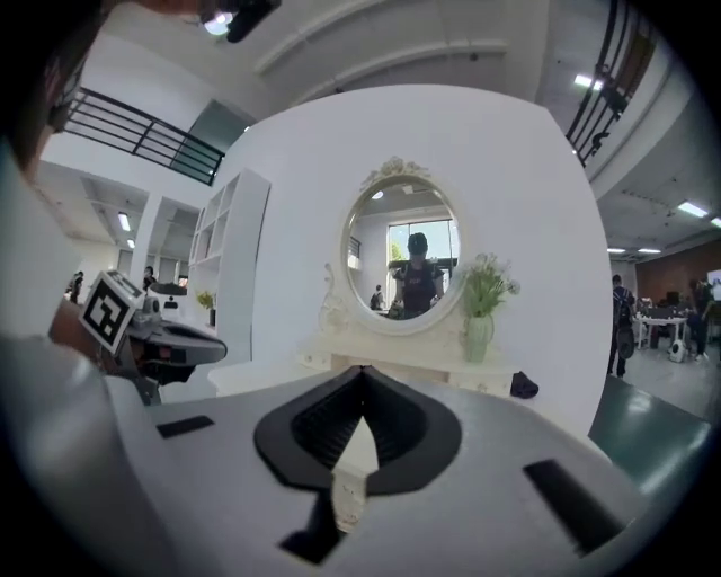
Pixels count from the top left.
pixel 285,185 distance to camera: 1003 mm
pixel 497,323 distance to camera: 443 mm
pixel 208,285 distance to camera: 1205 mm
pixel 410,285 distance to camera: 596 mm
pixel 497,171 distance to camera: 477 mm
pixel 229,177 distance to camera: 1718 mm
